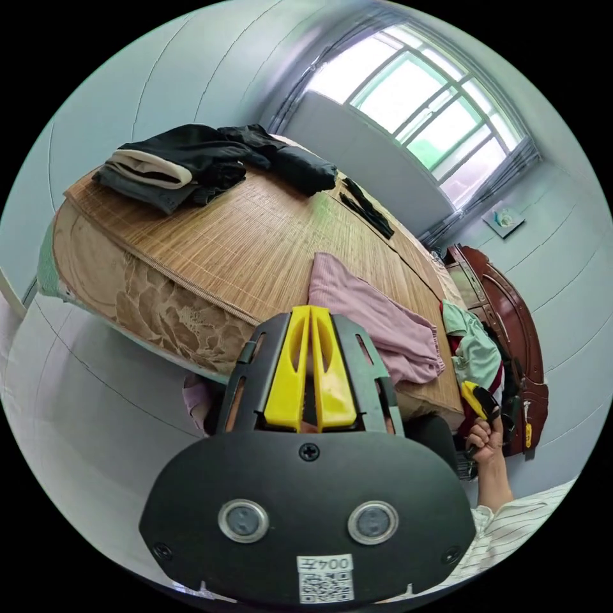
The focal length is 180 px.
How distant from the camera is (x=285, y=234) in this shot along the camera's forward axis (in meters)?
0.472

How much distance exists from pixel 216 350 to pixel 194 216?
30.3cm

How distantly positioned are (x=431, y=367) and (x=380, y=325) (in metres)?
0.301

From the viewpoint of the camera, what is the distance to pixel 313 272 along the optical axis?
0.428 metres

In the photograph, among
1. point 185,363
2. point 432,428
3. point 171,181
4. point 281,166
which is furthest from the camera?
point 281,166

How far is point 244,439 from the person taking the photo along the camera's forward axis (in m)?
0.048

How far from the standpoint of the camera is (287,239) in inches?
18.37

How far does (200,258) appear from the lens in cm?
29.4

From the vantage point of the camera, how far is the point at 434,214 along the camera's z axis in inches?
84.89

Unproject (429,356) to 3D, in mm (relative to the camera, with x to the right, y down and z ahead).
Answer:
(420, 153, 532)

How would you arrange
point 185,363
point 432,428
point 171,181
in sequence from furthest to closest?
point 432,428 → point 185,363 → point 171,181

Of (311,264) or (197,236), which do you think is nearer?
(197,236)

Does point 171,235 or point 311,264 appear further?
point 311,264

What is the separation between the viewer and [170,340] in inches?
11.64

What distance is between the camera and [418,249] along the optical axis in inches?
62.69

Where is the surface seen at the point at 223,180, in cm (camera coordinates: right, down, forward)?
(-19.6, -30.5, 32.3)

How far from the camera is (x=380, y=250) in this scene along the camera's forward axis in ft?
2.746

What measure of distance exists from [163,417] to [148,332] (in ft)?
1.788

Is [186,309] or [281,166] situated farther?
[281,166]

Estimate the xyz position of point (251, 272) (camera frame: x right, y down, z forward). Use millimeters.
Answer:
(-115, -79, 346)

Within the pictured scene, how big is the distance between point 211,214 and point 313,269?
0.946ft

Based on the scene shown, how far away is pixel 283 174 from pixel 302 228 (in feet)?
1.206

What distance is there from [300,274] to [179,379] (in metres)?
0.712
